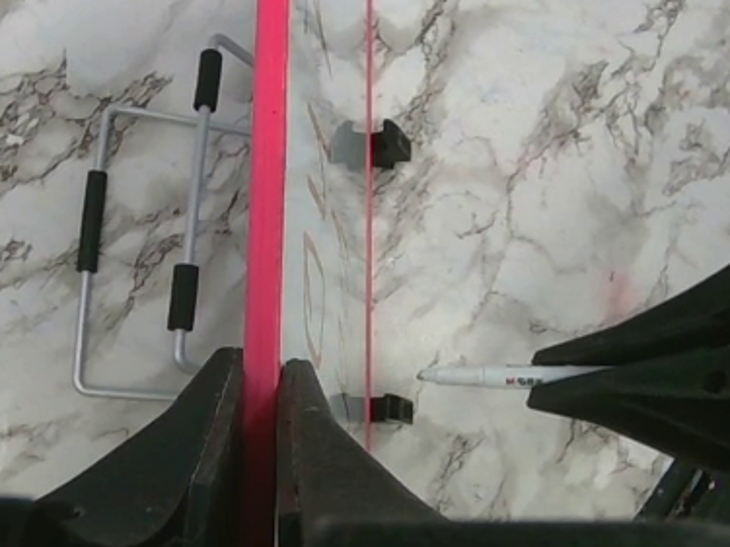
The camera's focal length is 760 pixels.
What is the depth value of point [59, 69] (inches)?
15.4 inches.

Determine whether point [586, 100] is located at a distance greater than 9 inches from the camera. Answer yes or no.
Yes.

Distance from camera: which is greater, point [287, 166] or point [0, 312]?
Point [0, 312].

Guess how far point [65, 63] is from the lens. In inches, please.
15.5 inches.

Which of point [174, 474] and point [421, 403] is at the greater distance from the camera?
Point [421, 403].

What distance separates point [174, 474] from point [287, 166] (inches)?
2.8 inches.

